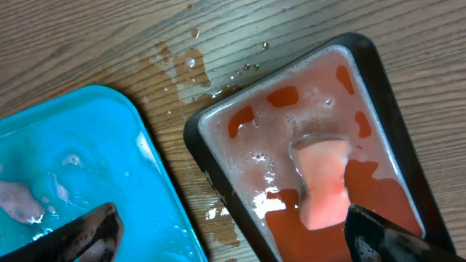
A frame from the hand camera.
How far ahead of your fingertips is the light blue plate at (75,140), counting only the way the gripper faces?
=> Approx. 0.181 m.
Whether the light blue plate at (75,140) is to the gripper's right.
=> No.
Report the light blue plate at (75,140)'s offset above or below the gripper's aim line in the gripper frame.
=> Down: 0.060 m.
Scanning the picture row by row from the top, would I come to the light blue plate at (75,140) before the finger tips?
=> Yes.
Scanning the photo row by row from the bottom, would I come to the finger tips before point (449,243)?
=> No.
